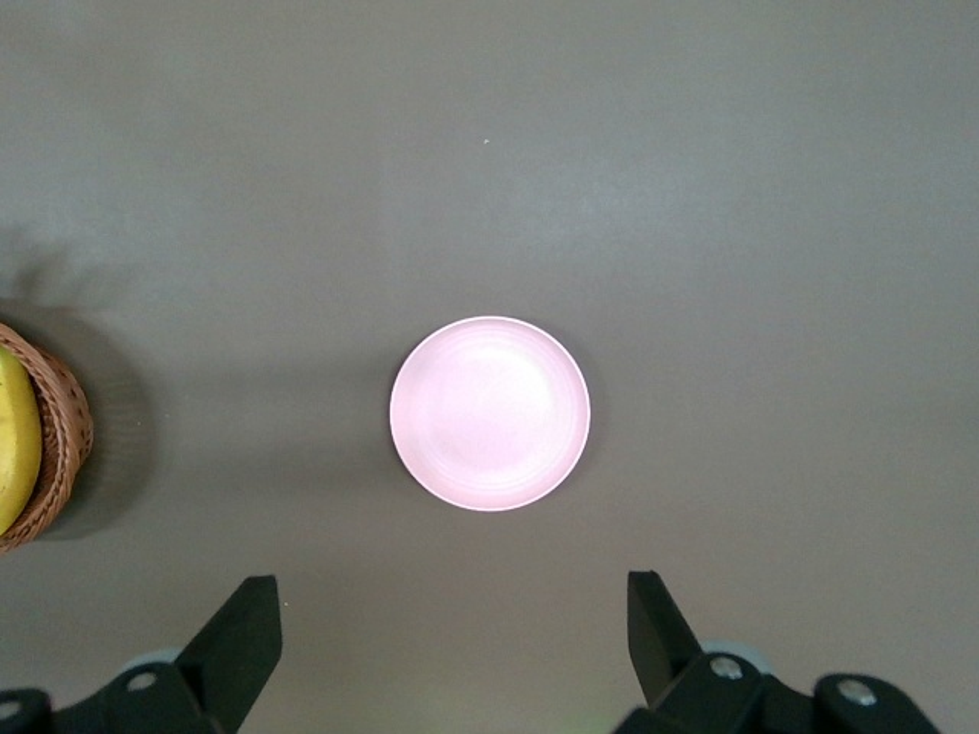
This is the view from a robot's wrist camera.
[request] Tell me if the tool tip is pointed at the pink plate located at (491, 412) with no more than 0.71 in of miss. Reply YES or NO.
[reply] NO
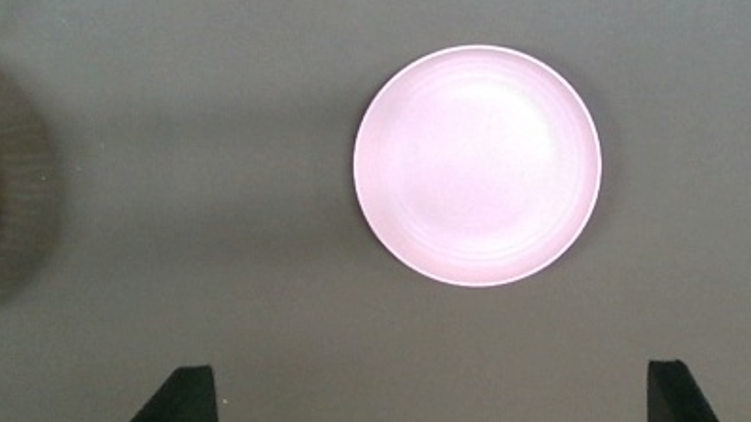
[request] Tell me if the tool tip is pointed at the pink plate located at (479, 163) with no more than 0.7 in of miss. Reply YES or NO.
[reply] NO
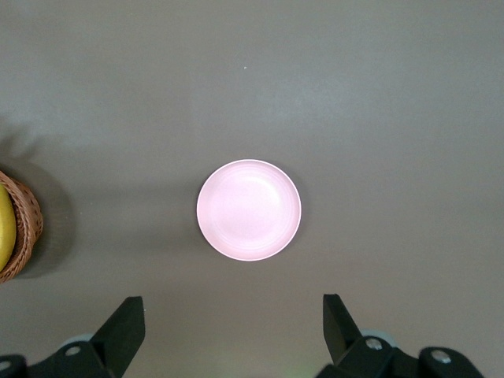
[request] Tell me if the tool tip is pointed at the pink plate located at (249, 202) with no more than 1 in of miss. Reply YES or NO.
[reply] YES
